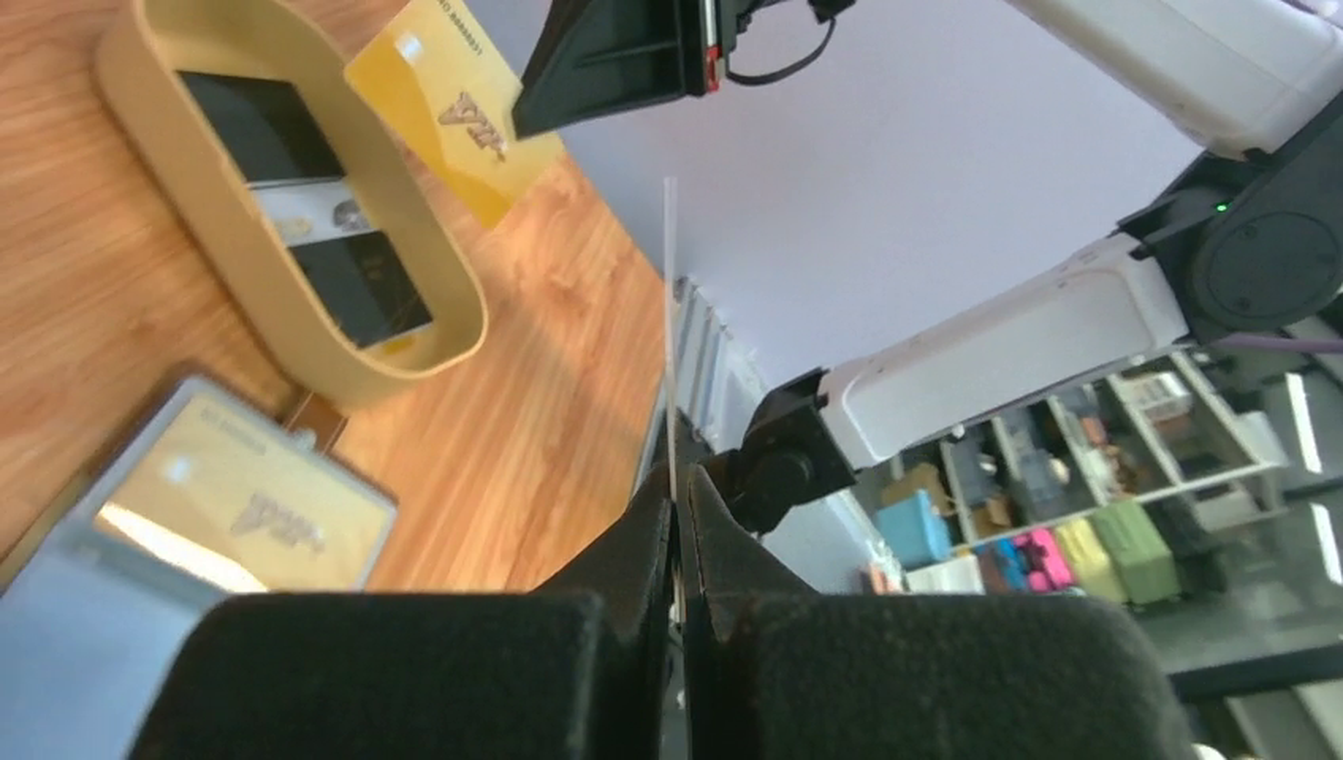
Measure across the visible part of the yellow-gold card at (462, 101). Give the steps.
Physical span ≈ 5.3 cm
Edges: (413, 149), (505, 62)
Apparent span = √((505 − 413)² + (149 − 62)²) = 127 px
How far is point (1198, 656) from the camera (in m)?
3.313
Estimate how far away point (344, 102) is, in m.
0.343
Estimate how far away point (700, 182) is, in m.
0.684
